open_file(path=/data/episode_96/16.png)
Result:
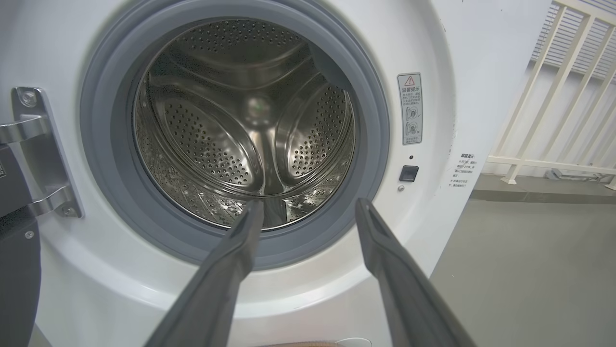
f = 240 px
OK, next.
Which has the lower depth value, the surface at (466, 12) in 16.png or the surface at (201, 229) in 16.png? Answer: the surface at (466, 12) in 16.png
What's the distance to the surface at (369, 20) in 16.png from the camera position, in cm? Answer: 20.6 cm
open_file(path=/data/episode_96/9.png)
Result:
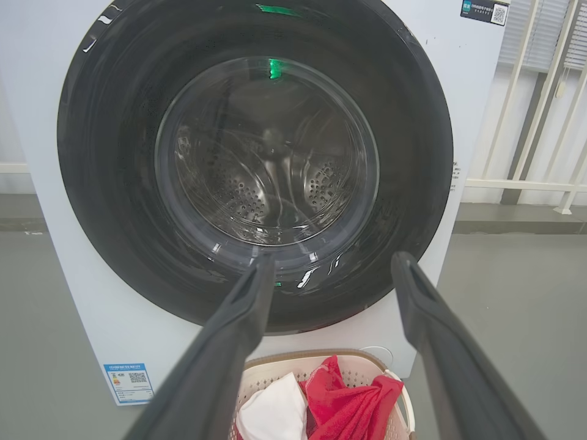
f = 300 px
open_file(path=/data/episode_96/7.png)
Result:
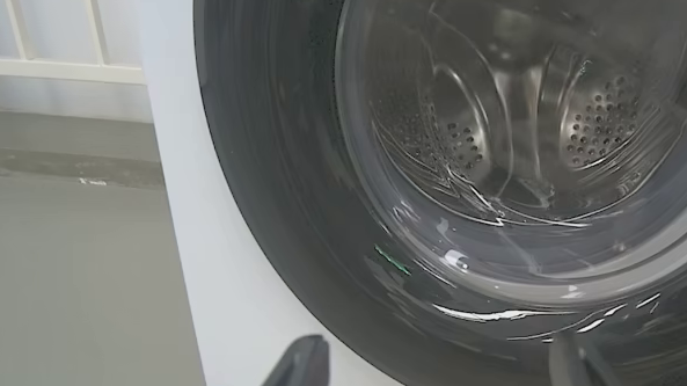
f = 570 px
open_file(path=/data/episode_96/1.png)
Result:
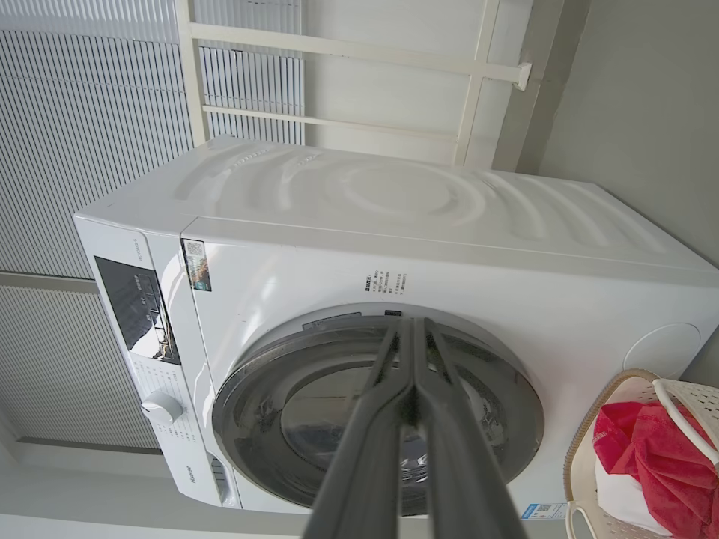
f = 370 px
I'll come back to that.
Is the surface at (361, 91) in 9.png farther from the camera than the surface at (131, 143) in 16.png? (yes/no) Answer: yes
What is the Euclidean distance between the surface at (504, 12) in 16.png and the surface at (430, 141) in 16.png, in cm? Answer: 13.1 cm
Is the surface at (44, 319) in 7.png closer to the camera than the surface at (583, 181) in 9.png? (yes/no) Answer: yes
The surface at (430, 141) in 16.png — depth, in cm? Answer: 27.0 cm
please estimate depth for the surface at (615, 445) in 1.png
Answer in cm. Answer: 43.7 cm
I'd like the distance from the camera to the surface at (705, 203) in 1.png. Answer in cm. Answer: 48.6 cm
